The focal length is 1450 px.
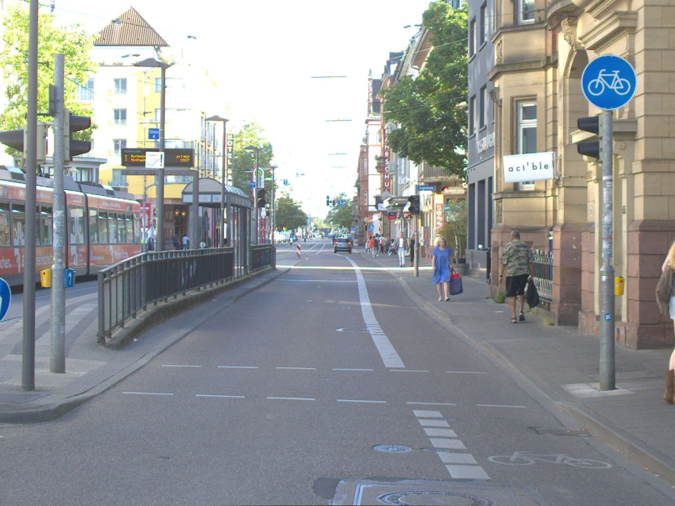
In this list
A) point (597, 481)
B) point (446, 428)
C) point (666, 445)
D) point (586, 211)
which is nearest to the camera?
point (597, 481)

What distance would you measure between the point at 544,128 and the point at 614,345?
51.4 ft

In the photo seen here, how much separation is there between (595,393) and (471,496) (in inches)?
296

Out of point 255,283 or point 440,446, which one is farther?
point 255,283

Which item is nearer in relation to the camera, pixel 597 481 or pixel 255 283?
pixel 597 481

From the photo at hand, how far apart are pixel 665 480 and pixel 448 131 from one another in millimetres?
52685

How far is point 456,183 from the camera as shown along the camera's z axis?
6793 centimetres

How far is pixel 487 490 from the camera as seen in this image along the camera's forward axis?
29.3 feet

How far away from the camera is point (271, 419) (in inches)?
476

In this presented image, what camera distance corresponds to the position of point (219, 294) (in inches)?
1394

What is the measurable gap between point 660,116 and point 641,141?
658mm

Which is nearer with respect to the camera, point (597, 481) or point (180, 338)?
point (597, 481)

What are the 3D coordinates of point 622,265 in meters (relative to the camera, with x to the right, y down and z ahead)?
(4.43, 0.19, 22.43)

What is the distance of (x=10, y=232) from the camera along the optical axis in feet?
118

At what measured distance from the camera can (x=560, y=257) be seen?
3247 cm

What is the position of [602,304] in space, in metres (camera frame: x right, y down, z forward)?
(4.26, 0.82, 23.26)

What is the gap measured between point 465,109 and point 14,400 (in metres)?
51.8

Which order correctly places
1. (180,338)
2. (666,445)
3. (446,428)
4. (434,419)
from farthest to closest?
(180,338)
(434,419)
(446,428)
(666,445)

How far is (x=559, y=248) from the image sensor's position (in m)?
32.6

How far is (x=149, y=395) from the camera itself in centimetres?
1360

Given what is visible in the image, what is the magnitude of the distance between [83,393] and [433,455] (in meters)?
3.82

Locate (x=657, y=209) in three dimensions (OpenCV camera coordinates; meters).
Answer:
(4.41, -0.59, 19.91)

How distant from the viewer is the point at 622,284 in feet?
73.4
